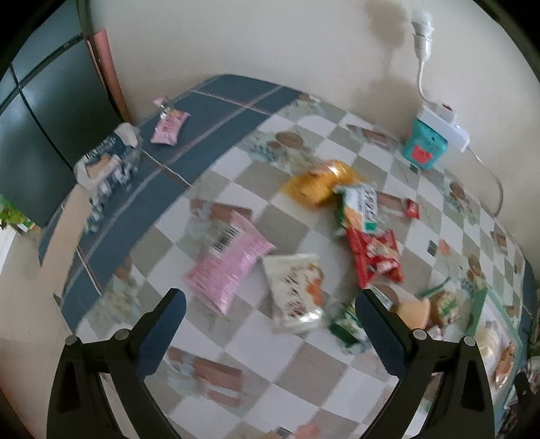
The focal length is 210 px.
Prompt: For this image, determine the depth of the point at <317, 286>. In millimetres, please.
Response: About 216 millimetres from the camera.

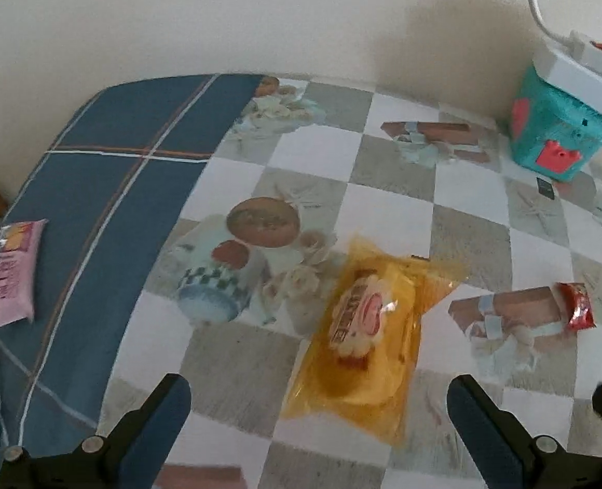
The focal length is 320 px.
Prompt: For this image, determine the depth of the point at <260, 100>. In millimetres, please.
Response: About 296 millimetres from the camera.

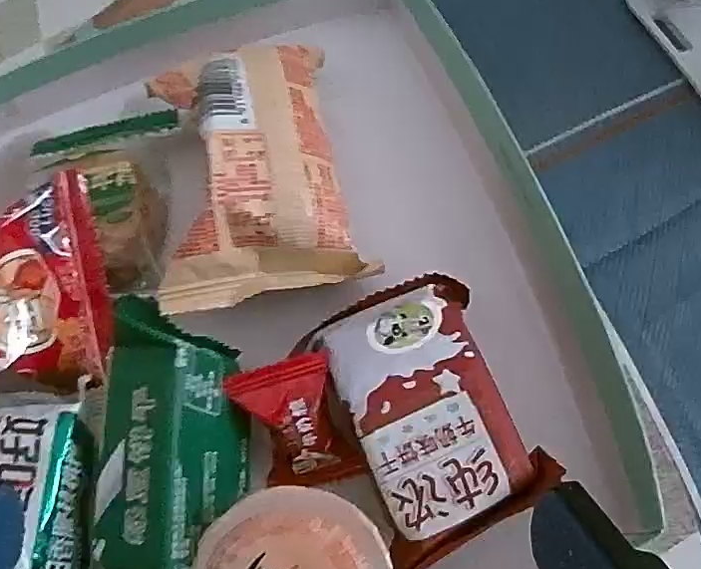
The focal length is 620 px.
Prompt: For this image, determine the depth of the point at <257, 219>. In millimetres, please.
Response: About 171 millimetres from the camera.

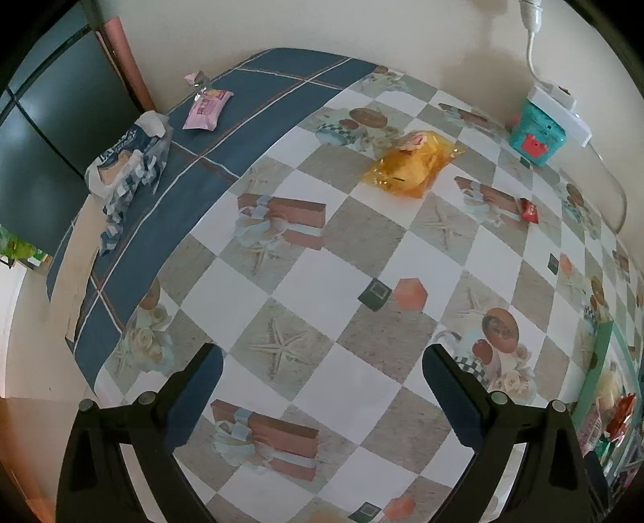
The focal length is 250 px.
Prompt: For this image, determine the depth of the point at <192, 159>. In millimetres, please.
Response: About 264 millimetres from the camera.

